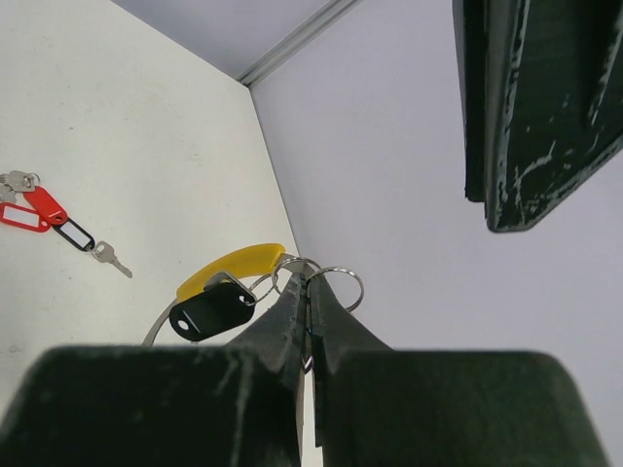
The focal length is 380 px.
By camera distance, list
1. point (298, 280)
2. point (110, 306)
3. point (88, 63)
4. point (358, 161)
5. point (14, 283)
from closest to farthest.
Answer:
point (298, 280), point (14, 283), point (110, 306), point (88, 63), point (358, 161)

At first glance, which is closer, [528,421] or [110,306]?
[528,421]

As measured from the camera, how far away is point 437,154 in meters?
0.68

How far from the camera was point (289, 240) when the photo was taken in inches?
30.46

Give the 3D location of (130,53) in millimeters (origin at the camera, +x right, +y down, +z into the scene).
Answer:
(-292, -294, 602)

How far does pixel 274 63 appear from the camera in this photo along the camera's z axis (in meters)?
0.89

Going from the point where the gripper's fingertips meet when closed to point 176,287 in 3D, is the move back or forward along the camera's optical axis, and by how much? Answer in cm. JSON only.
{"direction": "forward", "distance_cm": 33.9}

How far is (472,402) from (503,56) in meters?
0.09

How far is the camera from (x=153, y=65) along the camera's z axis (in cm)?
63.7

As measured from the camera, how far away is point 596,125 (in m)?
0.10

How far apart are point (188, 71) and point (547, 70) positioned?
74.2cm

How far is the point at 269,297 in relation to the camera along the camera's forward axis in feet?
2.06

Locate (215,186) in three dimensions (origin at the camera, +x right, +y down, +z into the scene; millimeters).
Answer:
(-165, -85, 644)

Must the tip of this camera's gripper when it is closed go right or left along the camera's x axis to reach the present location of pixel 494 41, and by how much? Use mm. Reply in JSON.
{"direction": "right", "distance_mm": 47}

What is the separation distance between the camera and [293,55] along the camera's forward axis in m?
0.88

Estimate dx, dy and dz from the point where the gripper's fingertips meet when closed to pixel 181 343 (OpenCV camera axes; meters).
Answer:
(-0.159, 0.114, 0.310)

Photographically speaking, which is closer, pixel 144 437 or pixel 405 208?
pixel 144 437

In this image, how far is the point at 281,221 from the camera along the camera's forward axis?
780 millimetres

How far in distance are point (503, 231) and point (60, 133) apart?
1.625ft

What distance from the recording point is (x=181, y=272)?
50.6 cm

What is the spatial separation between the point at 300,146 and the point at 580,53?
766mm

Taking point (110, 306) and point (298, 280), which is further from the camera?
point (110, 306)

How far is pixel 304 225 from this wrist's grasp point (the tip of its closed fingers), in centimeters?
66.0

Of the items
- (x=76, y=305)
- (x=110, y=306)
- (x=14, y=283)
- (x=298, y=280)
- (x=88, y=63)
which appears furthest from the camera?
(x=88, y=63)

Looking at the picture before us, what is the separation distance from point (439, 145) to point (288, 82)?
0.40 metres

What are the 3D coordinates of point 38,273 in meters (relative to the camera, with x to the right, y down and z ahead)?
(-0.264, 0.036, 0.360)

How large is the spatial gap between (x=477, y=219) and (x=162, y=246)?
494 millimetres
